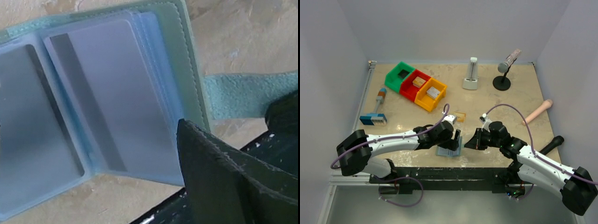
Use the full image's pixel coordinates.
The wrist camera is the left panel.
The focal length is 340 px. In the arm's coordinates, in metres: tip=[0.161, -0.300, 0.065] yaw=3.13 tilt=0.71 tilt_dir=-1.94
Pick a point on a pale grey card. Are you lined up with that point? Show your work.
Pale grey card: at (9, 120)
Going straight down, the gripper lands at: (65, 98)
Offset right in the picture ≈ -0.032 m
Offset up in the picture ≈ -0.010 m
Picture right, in the arm's axes = (cos(yaw), sin(yaw)) = (cos(3.13), sin(3.13)) = (-1.000, 0.012)
Picture up, in the arm's axes = (-sin(yaw), cos(yaw)) = (-0.012, -1.000)
Move = offset right * picture right + offset up * picture up = -0.032 * (-1.000, 0.012) + (-0.010) * (-0.012, -1.000) = (0.032, 0.010) m
Target = tip + move = (0.161, -0.300) + (0.032, 0.010) = (0.193, -0.290) m
Distance to move = sqrt(0.032^2 + 0.010^2) = 0.034 m
Lined up (within 0.02 m)? 0.034 >= 0.02, so no
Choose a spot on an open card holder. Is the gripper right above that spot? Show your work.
Open card holder: at (49, 87)
Going straight down, the gripper lands at: (65, 98)
Offset right in the picture ≈ -0.009 m
Offset up in the picture ≈ 0.007 m
Picture right, in the arm's axes = (cos(yaw), sin(yaw)) = (cos(3.13), sin(3.13)) = (-1.000, 0.012)
Picture up, in the arm's axes = (-sin(yaw), cos(yaw)) = (-0.012, -1.000)
Move = offset right * picture right + offset up * picture up = -0.009 * (-1.000, 0.012) + 0.007 * (-0.012, -1.000) = (0.009, -0.007) m
Target = tip + move = (0.161, -0.300) + (0.009, -0.007) = (0.170, -0.307) m
Distance to move = sqrt(0.009^2 + (-0.007)^2) = 0.011 m
Lined up (within 0.02 m)? 0.011 < 0.02, so yes
